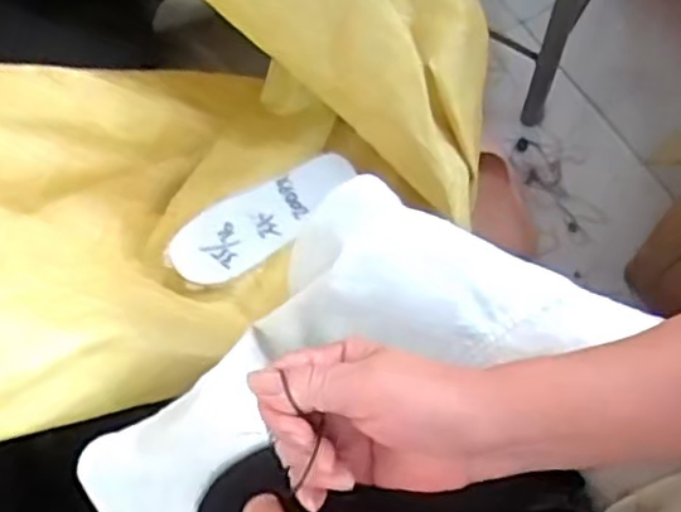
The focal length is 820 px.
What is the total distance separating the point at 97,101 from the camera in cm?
85.8

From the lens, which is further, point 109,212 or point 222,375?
point 109,212

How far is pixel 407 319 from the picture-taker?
1.725 feet

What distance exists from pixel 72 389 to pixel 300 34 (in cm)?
36.8

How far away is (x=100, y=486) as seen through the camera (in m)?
0.527

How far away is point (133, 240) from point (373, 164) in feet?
0.850

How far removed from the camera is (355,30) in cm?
74.2

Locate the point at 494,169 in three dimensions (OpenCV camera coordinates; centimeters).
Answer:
(19.4, -10.8, 101.6)

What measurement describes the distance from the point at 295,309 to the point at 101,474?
0.516 ft

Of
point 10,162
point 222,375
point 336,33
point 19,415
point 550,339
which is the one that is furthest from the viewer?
point 10,162

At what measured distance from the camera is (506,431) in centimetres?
37.8

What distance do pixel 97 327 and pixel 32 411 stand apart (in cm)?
8.1

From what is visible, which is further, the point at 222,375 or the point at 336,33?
the point at 336,33

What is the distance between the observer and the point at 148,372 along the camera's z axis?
691mm

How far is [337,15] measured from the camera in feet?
2.430

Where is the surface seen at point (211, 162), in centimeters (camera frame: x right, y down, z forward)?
(-13.3, -9.8, 89.1)

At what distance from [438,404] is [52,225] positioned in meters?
0.578

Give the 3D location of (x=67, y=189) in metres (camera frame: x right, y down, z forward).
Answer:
(-0.267, -0.065, 0.854)

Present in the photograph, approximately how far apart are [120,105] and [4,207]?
149mm

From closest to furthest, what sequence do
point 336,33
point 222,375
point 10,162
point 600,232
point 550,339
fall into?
point 550,339 < point 222,375 < point 336,33 < point 10,162 < point 600,232

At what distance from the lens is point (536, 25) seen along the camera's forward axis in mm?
1172

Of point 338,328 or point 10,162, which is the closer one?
point 338,328

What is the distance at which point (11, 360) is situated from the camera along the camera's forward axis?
65.8 centimetres
